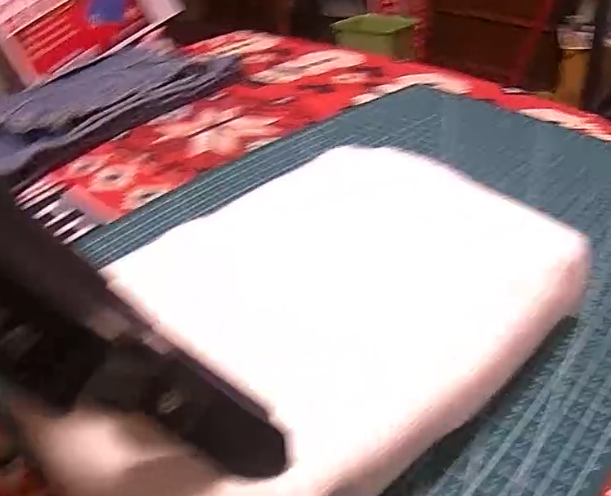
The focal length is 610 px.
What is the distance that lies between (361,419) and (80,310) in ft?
0.314

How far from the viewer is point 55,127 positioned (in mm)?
450

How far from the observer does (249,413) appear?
0.144m

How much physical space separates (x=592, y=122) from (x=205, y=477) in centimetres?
47.1

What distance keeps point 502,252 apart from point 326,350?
0.283ft

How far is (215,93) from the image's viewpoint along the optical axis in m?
0.560

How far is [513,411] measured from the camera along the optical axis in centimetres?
21.5

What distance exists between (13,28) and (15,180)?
4.253 ft

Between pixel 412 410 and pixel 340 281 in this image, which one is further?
pixel 340 281

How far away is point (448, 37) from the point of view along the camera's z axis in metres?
1.917

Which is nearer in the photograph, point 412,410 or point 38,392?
point 38,392

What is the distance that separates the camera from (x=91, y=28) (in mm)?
1592

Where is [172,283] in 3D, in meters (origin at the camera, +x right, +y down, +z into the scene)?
(-0.049, 0.012, 0.224)

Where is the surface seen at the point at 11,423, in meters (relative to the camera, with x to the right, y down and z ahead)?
(-0.127, 0.069, 0.229)

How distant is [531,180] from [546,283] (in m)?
0.184

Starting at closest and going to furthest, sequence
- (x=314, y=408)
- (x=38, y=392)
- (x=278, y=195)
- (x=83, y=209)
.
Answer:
(x=38, y=392) → (x=314, y=408) → (x=278, y=195) → (x=83, y=209)

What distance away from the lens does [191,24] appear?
2973mm

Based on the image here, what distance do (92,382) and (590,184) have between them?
14.33 inches

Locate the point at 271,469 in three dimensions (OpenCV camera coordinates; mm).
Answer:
(-9, 57, 151)

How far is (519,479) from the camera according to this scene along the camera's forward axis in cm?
18.8

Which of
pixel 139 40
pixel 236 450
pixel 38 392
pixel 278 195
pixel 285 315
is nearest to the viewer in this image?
pixel 38 392

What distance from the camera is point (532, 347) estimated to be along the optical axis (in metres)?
0.215
